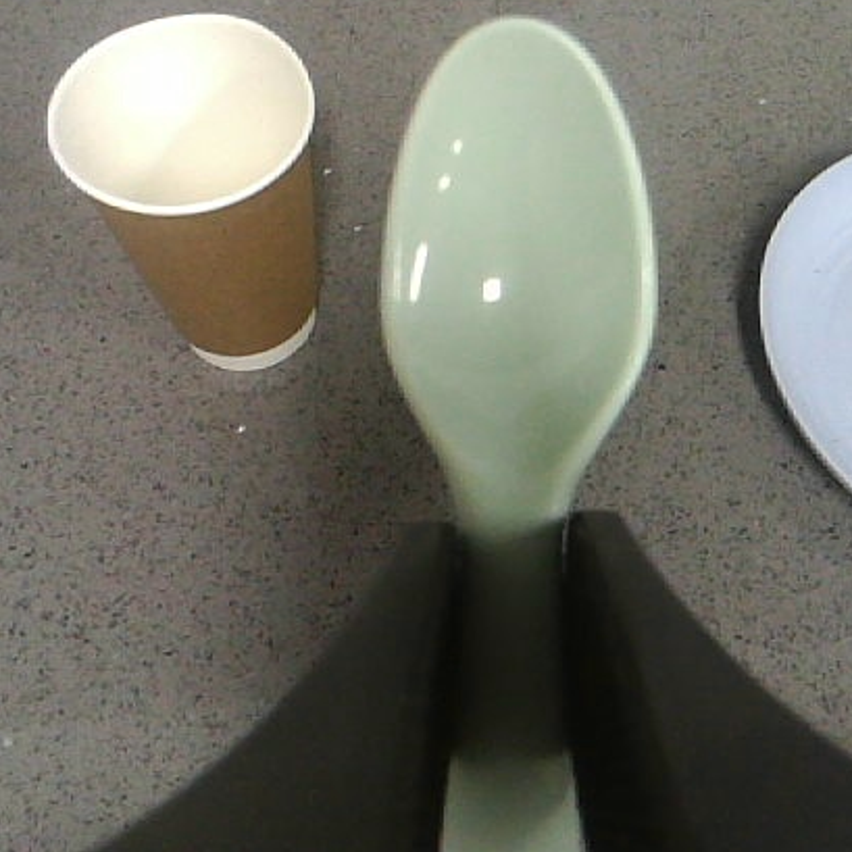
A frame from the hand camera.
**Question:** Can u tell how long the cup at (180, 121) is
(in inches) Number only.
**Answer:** 4.9

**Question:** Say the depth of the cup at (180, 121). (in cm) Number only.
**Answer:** 39.3

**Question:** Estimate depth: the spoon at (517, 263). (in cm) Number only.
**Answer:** 12.5

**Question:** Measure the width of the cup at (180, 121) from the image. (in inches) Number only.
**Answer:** 3.1

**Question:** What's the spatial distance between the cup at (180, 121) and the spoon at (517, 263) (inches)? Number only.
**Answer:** 12.0

